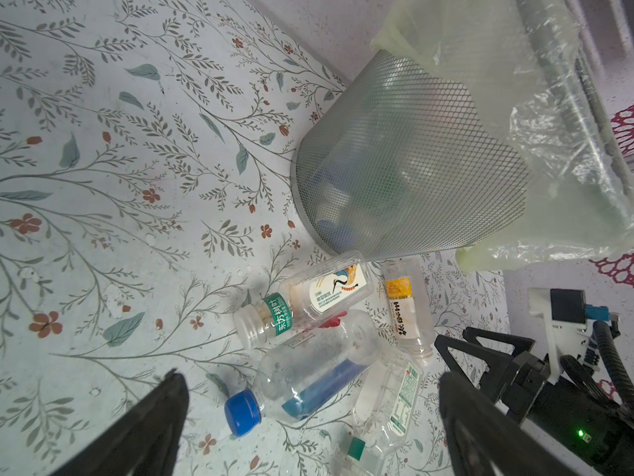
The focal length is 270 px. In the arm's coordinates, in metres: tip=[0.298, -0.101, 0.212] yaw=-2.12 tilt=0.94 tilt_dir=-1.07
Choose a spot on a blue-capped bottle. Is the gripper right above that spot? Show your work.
Blue-capped bottle: at (308, 367)
Where the gripper would land: (189, 352)
Offset right in the picture ≈ 0.096 m
Offset up in the picture ≈ -0.014 m
Picture right, in the arm's axes = (cos(yaw), sin(yaw)) = (cos(-2.12), sin(-2.12)) = (-0.522, -0.853)
Picture up, in the arm's axes = (-sin(yaw), cos(yaw)) = (0.853, -0.522)
Move = offset right × picture right + offset up × picture up = 0.096 × (-0.522, -0.853) + (-0.014) × (0.853, -0.522) = (-0.062, -0.075) m
Goal = tip + move = (0.298, -0.101) + (-0.062, -0.075) = (0.236, -0.176) m
Length of the move = √((-0.062)² + (-0.075)²) = 0.097 m
Lined up (within 0.02 m)? 0.097 ≥ 0.02, so no
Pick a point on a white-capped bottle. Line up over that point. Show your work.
White-capped bottle: at (329, 286)
Where the gripper would land: (189, 352)
Offset right in the picture ≈ 0.124 m
Offset up in the picture ≈ 0.062 m
Picture right, in the arm's axes = (cos(yaw), sin(yaw)) = (cos(-2.12), sin(-2.12)) = (-0.522, -0.853)
Picture up, in the arm's axes = (-sin(yaw), cos(yaw)) = (0.853, -0.522)
Move = offset right × picture right + offset up × picture up = 0.124 × (-0.522, -0.853) + 0.062 × (0.853, -0.522) = (-0.012, -0.138) m
Goal = tip + move = (0.298, -0.101) + (-0.012, -0.138) = (0.286, -0.239) m
Length of the move = √((-0.012)² + (-0.138)²) = 0.139 m
Lined up to begin with (within 0.02 m)? 0.139 ≥ 0.02, so no
